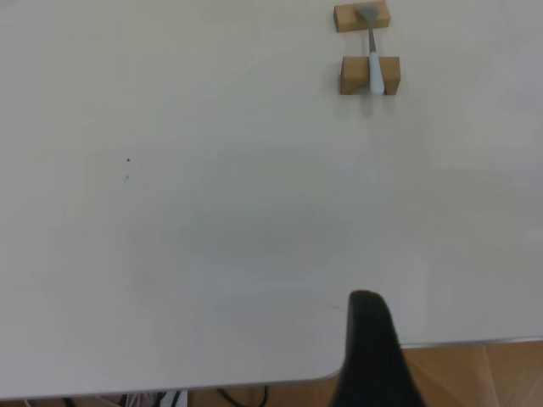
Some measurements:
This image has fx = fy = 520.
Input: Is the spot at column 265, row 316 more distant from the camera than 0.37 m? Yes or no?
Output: yes
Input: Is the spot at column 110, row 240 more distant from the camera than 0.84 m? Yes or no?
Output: no
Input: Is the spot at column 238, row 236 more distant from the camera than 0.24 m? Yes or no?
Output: yes
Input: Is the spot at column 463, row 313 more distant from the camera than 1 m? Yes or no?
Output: no
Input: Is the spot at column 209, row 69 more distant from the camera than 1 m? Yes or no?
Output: no
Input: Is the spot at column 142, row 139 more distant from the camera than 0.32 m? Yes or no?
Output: yes
